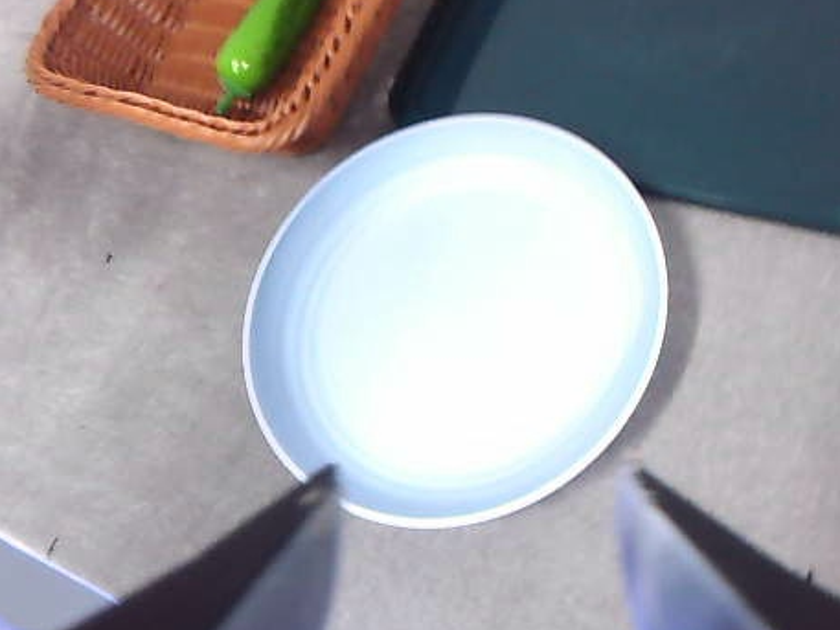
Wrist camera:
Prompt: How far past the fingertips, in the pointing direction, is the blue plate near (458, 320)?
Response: Around 264 mm

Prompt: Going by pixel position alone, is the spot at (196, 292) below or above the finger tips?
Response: Above

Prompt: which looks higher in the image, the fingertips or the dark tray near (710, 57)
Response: The dark tray near (710, 57)

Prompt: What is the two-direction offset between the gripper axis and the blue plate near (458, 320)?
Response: 11 mm to the left, 68 mm down

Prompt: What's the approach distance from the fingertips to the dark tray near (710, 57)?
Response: Around 320 mm

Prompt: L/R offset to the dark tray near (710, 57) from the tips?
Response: 111 mm to the right

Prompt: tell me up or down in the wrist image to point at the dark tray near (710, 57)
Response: Up

